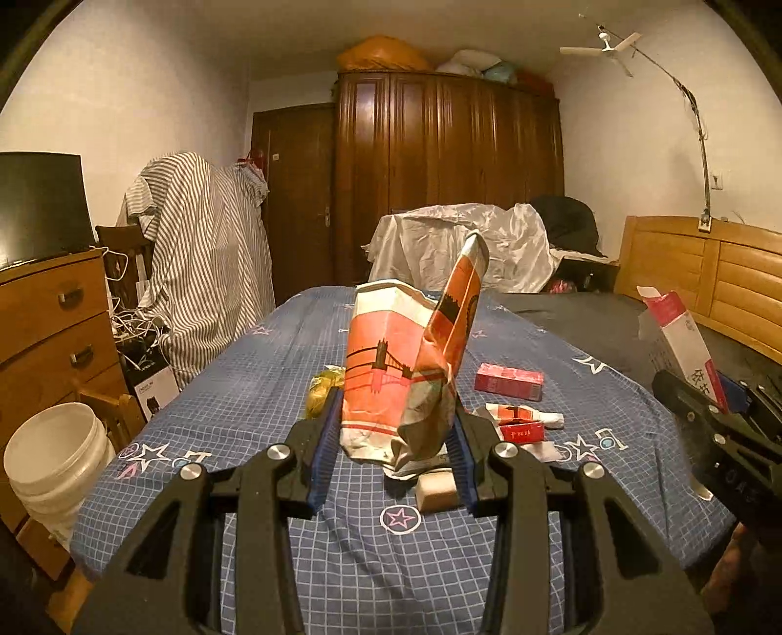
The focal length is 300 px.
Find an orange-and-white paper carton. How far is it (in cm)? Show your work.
Pixel: (405, 342)
Endpoints: (349, 331), (462, 357)
Span in the image = sqrt((462 - 349)^2 + (357 - 331)^2) = 116 px
Physical span ≈ 4.3 cm
Distance from the camera = focal length * physical span / span in the image = 300 * 4.3 / 116 = 11.1 cm
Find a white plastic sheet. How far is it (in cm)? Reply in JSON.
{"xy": [414, 247], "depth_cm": 165.7}
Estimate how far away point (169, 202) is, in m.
1.071
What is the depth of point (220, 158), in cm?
187.0
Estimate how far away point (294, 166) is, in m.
2.377
